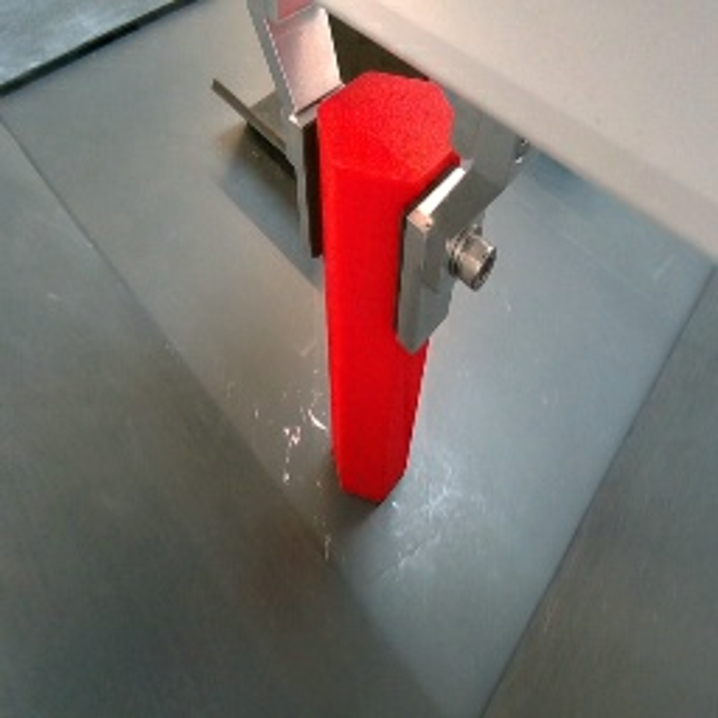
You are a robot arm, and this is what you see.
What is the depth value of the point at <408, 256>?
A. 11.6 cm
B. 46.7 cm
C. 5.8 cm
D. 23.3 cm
A.
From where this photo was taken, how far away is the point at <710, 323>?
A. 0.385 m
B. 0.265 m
B.
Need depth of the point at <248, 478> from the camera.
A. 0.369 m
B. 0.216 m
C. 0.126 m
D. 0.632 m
B.
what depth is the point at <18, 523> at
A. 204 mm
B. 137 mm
B.
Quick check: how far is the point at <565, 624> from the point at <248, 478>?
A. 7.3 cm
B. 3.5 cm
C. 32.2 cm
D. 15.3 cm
D.
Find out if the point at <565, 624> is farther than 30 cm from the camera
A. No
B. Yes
A.
